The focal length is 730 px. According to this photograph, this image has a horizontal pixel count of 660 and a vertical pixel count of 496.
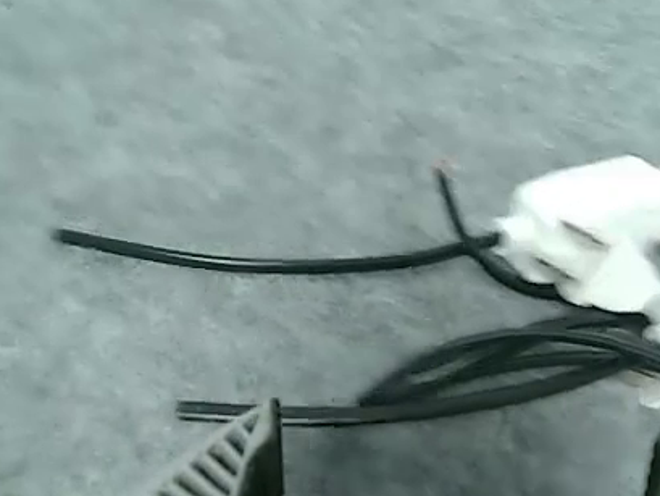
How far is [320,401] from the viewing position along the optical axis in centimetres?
16.8

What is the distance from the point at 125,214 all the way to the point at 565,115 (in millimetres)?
136

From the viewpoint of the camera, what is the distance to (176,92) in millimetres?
215

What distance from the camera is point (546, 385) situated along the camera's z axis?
17.5 cm

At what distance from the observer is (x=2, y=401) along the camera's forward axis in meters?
0.16

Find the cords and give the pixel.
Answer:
(488, 377)

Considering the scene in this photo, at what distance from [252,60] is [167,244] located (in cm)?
7.0

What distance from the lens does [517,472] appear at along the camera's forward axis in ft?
0.54

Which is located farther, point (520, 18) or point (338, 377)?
point (520, 18)

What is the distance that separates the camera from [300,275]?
0.19 meters

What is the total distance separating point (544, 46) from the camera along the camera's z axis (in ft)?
0.80

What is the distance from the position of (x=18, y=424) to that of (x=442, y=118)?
0.468ft

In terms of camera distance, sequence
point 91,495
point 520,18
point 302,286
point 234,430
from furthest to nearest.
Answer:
point 520,18 > point 302,286 > point 91,495 > point 234,430

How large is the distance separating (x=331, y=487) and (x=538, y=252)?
8.2 cm

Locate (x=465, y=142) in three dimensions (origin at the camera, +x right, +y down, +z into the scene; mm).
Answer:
(41, -31, 218)

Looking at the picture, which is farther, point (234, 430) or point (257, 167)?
point (257, 167)

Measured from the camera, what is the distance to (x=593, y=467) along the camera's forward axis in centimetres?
16.8

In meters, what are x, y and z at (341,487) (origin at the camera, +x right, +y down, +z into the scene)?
(0.002, 0.053, 0.157)
